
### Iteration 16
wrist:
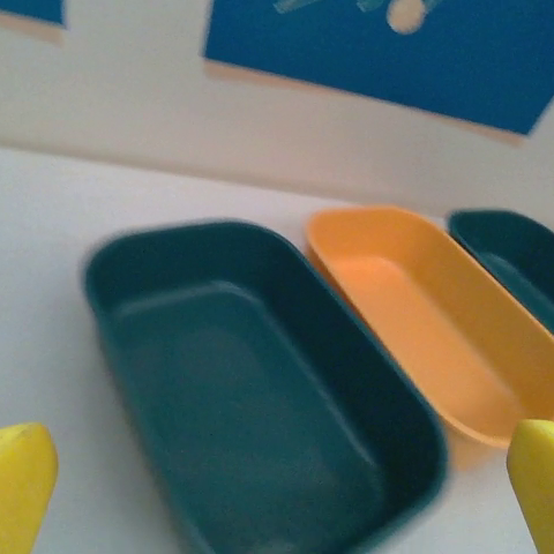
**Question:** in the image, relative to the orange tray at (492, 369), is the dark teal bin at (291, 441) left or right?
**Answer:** left

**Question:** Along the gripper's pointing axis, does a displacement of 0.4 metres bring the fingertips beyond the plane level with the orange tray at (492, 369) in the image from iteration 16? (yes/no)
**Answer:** Yes.


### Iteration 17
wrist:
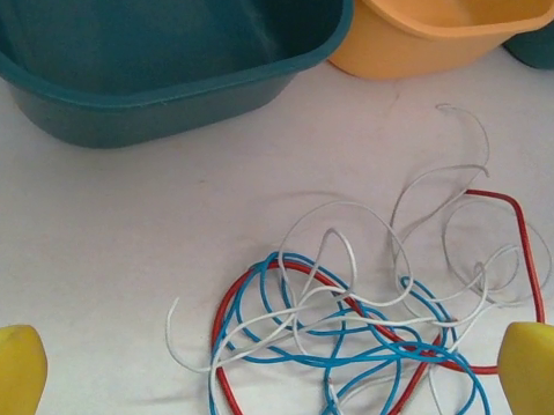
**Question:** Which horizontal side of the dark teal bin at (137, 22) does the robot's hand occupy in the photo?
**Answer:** right

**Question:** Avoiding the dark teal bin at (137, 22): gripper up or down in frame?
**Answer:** down

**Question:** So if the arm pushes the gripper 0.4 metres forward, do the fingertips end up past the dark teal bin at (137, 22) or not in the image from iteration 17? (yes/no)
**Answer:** Yes.

